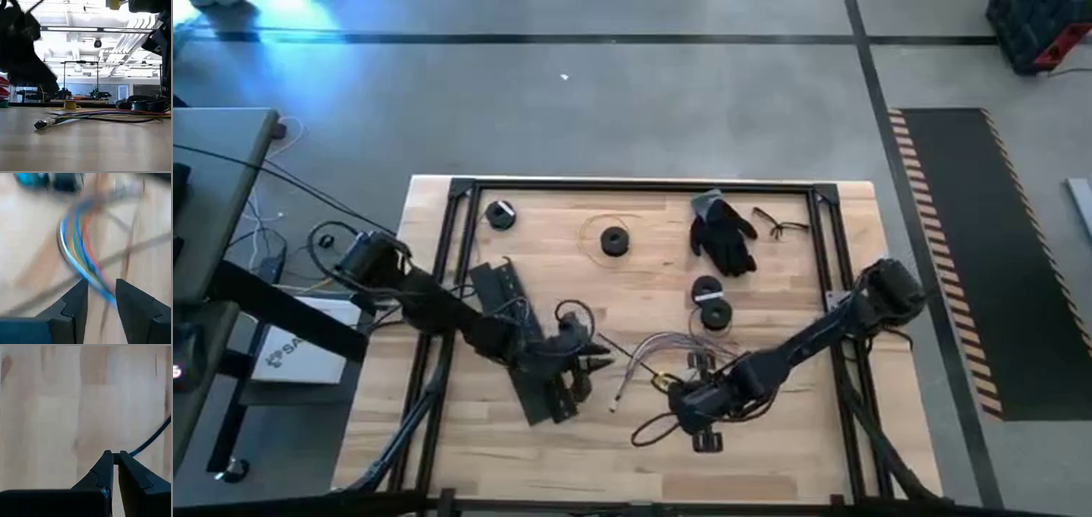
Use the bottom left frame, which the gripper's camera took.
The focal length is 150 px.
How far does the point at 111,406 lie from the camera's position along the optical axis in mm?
158

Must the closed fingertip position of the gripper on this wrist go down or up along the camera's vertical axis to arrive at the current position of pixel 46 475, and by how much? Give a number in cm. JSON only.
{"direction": "down", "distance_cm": 2.7}

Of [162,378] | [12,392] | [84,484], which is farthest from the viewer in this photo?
[12,392]

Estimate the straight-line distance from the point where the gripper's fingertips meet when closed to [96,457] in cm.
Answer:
5.2

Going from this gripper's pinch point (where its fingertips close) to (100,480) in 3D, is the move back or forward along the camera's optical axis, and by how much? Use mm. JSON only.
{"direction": "back", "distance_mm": 44}

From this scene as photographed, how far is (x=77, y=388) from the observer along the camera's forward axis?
0.164m

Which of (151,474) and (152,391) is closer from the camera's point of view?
(151,474)

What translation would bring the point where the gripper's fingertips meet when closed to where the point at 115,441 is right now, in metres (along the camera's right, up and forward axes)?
(0.009, 0.009, 0.048)

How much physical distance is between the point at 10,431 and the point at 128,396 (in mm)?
130

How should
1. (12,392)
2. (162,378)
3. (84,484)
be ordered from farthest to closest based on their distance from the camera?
(12,392)
(162,378)
(84,484)

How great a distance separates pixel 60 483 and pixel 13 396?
107 millimetres

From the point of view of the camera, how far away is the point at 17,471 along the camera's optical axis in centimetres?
17.0

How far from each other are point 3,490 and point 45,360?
146 mm

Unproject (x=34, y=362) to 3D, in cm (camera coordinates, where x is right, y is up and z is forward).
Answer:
(-5.5, 7.4, 17.2)

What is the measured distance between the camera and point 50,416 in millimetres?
167

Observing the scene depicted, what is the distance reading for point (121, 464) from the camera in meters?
0.084

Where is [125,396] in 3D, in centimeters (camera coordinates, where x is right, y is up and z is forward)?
(4.1, 3.6, 15.6)

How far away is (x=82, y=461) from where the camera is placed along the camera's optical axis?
160 mm

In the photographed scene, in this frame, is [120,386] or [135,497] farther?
[120,386]

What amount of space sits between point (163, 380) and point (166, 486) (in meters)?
0.129

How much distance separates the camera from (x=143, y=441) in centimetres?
15.2

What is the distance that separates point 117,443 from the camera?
0.510ft

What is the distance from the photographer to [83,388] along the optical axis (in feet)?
0.534

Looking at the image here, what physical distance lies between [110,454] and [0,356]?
16.7 cm

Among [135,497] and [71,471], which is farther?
[71,471]

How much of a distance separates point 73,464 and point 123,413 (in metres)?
0.074

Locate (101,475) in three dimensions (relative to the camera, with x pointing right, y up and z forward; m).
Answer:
(0.007, -0.019, 0.068)
